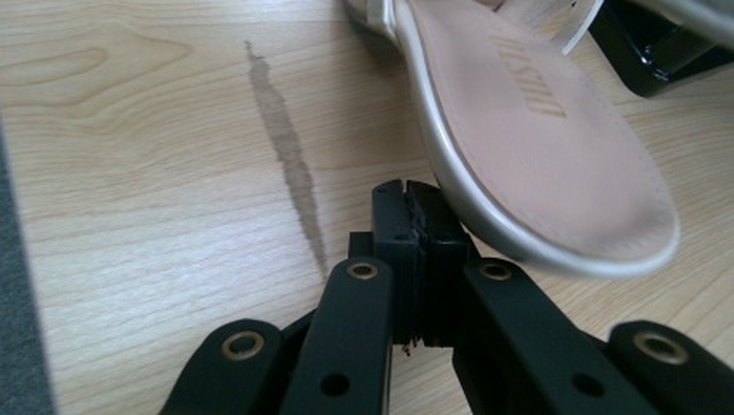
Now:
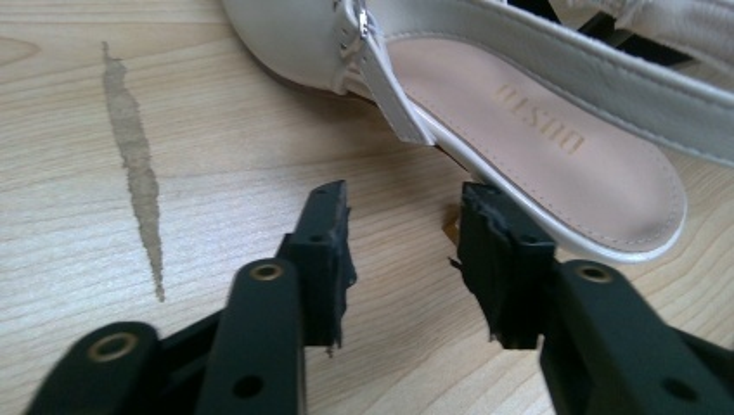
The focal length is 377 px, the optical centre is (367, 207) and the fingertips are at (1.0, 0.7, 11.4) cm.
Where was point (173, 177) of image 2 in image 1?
[324, 169]
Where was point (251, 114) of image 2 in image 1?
[386, 108]
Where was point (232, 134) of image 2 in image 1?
[371, 126]
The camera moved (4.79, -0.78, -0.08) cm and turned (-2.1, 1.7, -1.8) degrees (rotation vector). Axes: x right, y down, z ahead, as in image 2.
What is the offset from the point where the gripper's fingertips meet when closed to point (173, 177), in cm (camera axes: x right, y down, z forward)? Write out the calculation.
Match in image 1: (324, 169)
Lens distortion: small
Corrected for the turn = (324, 169) rotated by (2.1, -1.7, 1.8) degrees = (314, 153)
Shift in x = 314 − 173 = 141 px
Pixels from centre = 314 − 367 = -53 px
Depth = (focal length × move right − pixels from centre × move ahead) ÷ shift = (377 × 4.79 − (-53) × (-0.08)) ÷ 141 = (1805.83 − 4.24) ÷ 141 = 1801.59 ÷ 141 = 12.8 cm
Right of the camera = (x − centre x) × depth ÷ focal length = (173 − 367) × 12.8 ÷ 377 = -6.6 cm
Down from the camera = (y − centre y) × depth ÷ focal length = (177 − 207) × 12.8 ÷ 377 = -1.0 cm
From the fingertips = (right, down, depth) − fingertips = (-6.6, -1.0, 12.8) − (1.0, 0.7, 11.4) = (-7.6, -1.7, 1.4) cm
Would the fingertips close on that exact spot? no
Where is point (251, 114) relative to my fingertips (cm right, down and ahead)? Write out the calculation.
Match in image 1: (386, 108)
Lens distortion: small
Corrected for the turn = (386, 108) rotated by (2.1, -1.7, 1.8) degrees = (378, 94)
Shift in x = 378 − 251 = 127 px
Pixels from centre = 378 − 367 = 11 px
Depth = (focal length × move right − pixels from centre × move ahead) ÷ shift = (377 × 4.79 − 11 × (-0.08)) ÷ 127 = (1805.83 − (-0.88)) ÷ 127 = 1806.71 ÷ 127 = 14.2 cm
Right of the camera = (x − centre x) × depth ÷ focal length = (251 − 367) × 14.2 ÷ 377 = -4.4 cm
Down from the camera = (y − centre y) × depth ÷ focal length = (114 − 207) × 14.2 ÷ 377 = -3.5 cm
From the fingertips = (right, down, depth) − fingertips = (-4.4, -3.5, 14.2) − (1.0, 0.7, 11.4) = (-5.4, -4.2, 2.8) cm
Would the fingertips close on that exact spot? no
